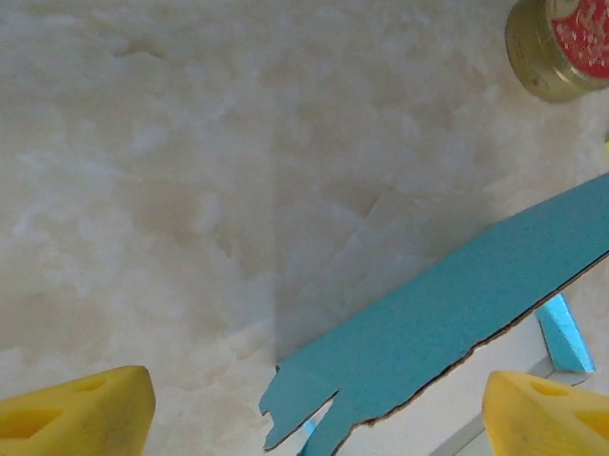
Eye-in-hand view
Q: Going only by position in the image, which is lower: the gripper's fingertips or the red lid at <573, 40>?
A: the gripper's fingertips
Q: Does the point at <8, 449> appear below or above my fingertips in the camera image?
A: below
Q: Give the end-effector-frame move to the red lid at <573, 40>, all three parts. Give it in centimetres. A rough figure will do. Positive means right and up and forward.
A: [19, 8, 25]
